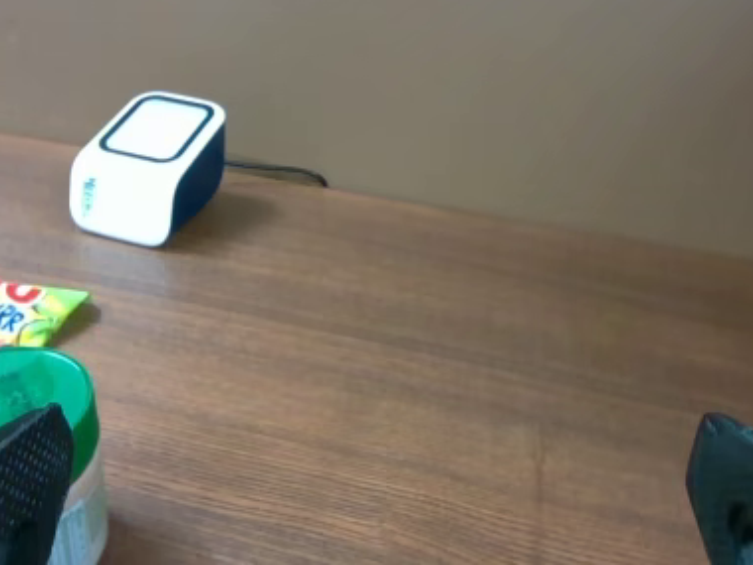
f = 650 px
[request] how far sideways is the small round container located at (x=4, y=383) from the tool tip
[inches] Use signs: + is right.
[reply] -5.5
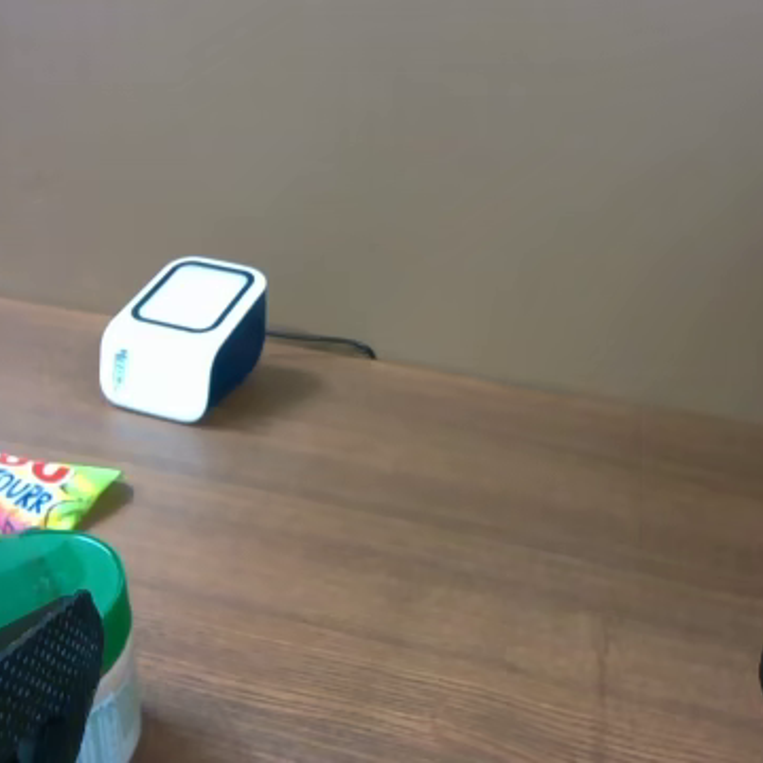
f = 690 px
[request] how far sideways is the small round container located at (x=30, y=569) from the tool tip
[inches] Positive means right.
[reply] -5.5
